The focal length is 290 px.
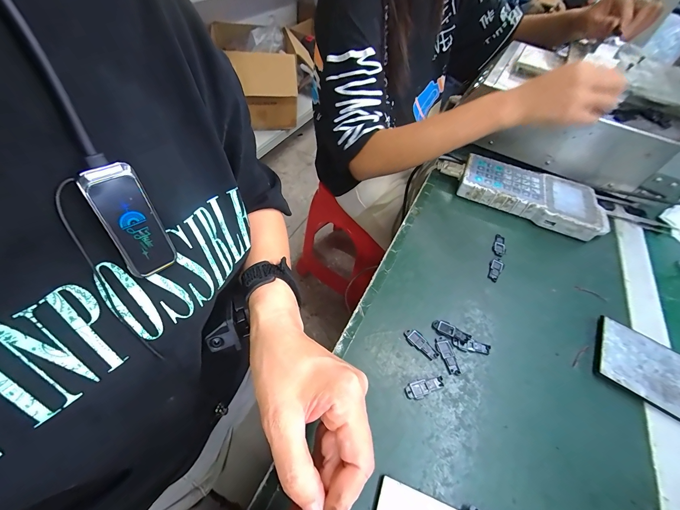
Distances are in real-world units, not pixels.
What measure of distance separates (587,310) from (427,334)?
0.22 meters

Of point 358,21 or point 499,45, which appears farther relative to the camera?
point 499,45

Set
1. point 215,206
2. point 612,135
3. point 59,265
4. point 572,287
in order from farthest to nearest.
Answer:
point 612,135, point 572,287, point 215,206, point 59,265

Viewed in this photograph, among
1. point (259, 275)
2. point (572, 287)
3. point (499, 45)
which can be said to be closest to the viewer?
point (259, 275)

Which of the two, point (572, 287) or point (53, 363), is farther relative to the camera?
point (572, 287)

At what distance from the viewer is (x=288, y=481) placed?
166mm

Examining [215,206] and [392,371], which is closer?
[215,206]

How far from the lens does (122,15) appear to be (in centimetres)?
16.4

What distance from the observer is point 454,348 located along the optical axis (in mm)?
310

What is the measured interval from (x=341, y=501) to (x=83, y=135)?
240 millimetres

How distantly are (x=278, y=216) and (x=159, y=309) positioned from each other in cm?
19.0

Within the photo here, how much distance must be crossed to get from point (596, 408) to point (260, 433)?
0.37 meters

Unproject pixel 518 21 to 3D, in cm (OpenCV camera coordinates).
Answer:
(41.8, -54.8, 67.6)

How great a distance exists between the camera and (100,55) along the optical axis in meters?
0.16

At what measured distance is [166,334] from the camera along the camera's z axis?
0.662 ft

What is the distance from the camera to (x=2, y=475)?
0.474ft

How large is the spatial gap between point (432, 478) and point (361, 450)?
0.12 meters

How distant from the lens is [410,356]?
30.0 centimetres

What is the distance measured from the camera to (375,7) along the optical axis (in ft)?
1.58

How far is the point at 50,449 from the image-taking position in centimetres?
16.1

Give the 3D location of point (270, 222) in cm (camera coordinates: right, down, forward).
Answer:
(-8.2, -3.8, 34.0)

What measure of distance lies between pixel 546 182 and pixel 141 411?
581 mm

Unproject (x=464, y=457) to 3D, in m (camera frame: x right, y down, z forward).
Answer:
(0.108, 0.176, 0.250)
